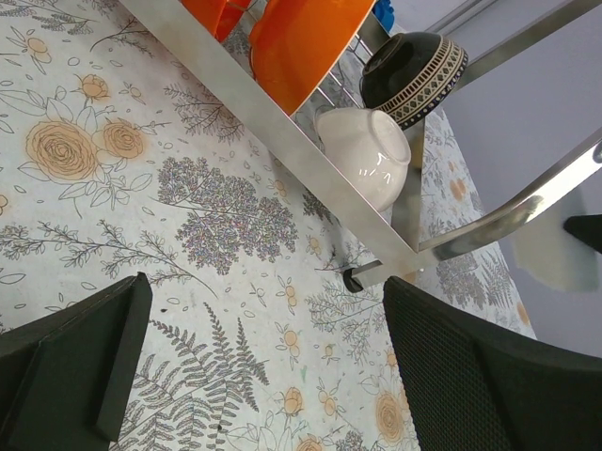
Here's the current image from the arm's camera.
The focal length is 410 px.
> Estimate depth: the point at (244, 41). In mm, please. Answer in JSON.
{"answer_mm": 397}
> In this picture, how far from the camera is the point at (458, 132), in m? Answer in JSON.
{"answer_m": 0.862}
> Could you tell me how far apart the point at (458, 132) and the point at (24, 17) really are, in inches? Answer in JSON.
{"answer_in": 31.5}
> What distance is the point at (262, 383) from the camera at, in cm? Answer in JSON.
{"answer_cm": 26.9}
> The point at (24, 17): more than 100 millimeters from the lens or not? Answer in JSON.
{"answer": true}
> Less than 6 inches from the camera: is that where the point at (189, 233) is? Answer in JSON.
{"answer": false}
